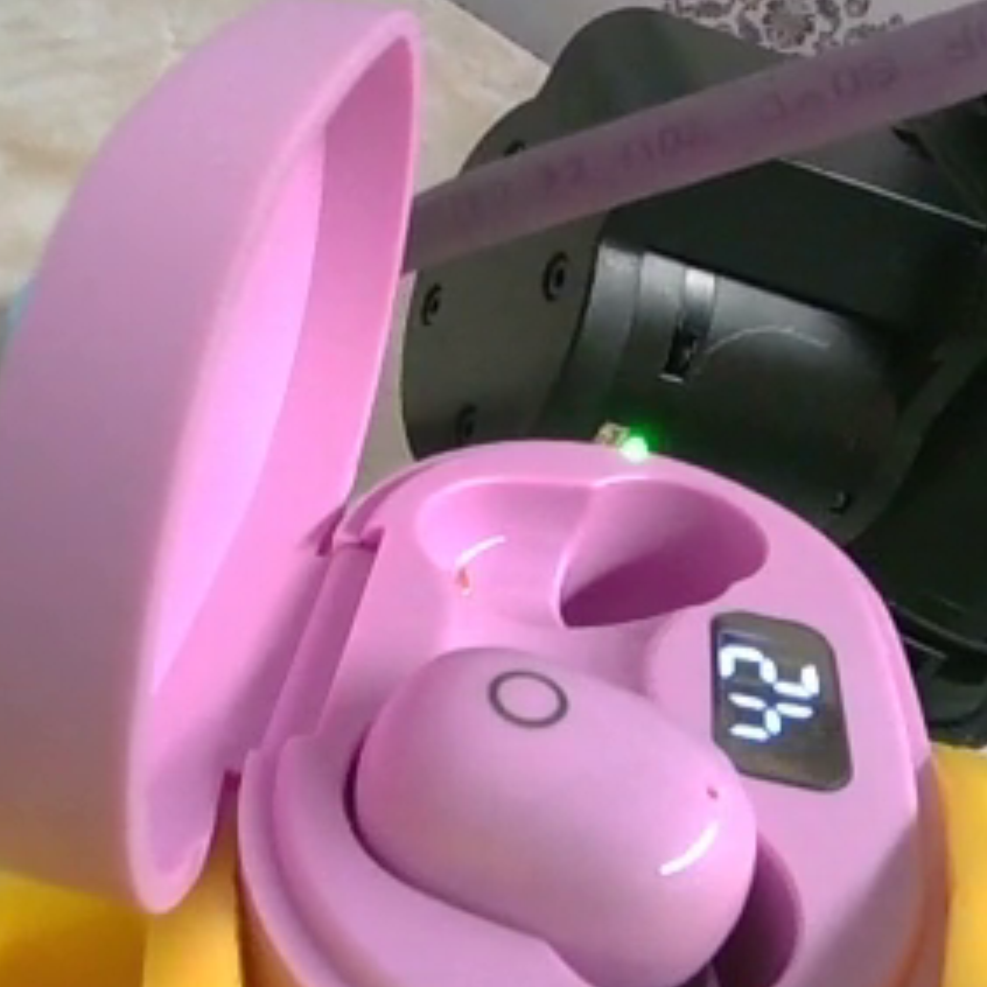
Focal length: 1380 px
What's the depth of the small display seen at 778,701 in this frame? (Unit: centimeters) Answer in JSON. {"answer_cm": 8.4}
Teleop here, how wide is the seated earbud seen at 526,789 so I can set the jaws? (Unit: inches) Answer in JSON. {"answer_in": 0.5}
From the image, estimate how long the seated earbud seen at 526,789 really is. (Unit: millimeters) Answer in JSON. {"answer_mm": 21}
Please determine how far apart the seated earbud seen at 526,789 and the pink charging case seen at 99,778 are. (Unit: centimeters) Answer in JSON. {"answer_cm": 2.0}
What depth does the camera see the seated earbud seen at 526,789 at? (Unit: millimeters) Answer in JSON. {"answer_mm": 68}
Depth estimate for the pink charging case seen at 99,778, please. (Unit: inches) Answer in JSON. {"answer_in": 2.3}
